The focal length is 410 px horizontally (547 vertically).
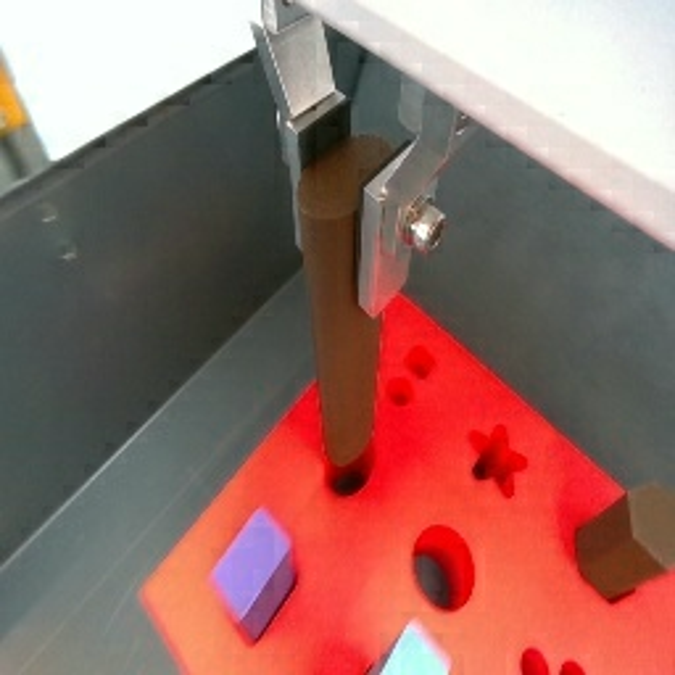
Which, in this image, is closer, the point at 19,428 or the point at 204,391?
the point at 19,428

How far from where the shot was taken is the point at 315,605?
221 millimetres

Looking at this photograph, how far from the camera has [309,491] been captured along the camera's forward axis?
24.9cm

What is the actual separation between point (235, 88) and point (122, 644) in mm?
284

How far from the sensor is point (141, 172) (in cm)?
26.1

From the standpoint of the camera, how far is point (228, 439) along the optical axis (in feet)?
1.035

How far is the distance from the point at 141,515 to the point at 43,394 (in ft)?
0.287

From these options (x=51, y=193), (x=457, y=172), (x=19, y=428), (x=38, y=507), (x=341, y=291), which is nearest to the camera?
(x=341, y=291)

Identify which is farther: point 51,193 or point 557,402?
point 557,402

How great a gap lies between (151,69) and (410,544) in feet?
0.985

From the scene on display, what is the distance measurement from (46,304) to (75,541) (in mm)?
123

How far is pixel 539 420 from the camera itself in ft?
0.910

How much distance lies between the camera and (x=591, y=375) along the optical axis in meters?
0.288

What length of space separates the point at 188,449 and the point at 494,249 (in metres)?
0.261

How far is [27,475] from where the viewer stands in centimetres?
26.4

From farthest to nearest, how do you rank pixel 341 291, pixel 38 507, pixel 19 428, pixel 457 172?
pixel 457 172 → pixel 38 507 → pixel 19 428 → pixel 341 291

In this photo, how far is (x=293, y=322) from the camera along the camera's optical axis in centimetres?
36.9

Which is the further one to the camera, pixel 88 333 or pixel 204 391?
pixel 204 391

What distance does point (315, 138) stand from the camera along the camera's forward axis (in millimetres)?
127

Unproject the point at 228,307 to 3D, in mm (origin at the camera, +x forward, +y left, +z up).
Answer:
(348, 86, 19)

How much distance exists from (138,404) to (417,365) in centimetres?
21.2

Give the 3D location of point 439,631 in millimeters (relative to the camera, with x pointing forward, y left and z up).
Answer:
(217, -58, -118)

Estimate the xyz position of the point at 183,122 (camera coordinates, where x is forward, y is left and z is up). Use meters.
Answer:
(0.271, 0.097, 0.107)
